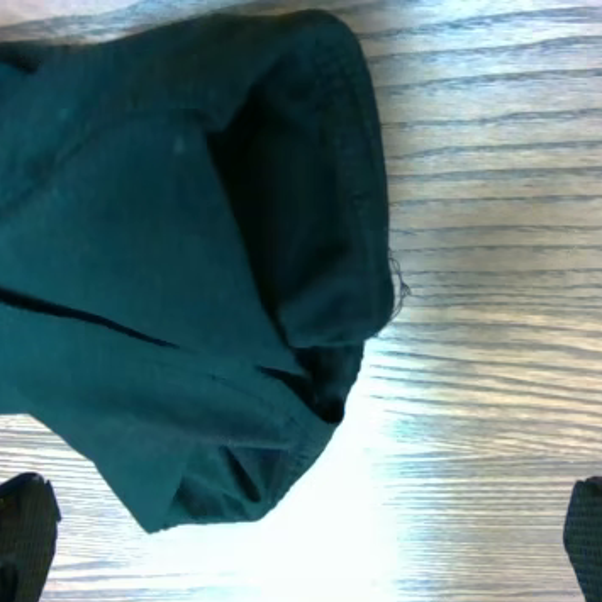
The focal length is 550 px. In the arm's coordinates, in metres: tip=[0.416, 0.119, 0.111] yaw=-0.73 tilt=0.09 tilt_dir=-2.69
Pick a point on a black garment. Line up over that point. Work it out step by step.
Black garment: at (80, 221)
Where the gripper would land: (323, 249)
Offset right in the picture ≈ -0.082 m
Offset up in the picture ≈ 0.010 m
Picture right, in the arm's axes = (cos(yaw), sin(yaw)) = (cos(-0.73), sin(-0.73)) = (0.745, -0.667)
Picture up, in the arm's axes = (-sin(yaw), cos(yaw)) = (0.667, 0.745)
Move = offset right × picture right + offset up × picture up = -0.082 × (0.745, -0.667) + 0.010 × (0.667, 0.745) = (-0.054, 0.062) m
Goal = tip + move = (0.416, 0.119) + (-0.054, 0.062) = (0.362, 0.181) m
Distance to move = √((-0.054)² + 0.062²) = 0.082 m
Lined up before moving (within 0.02 m)? 0.082 ≥ 0.02, so no
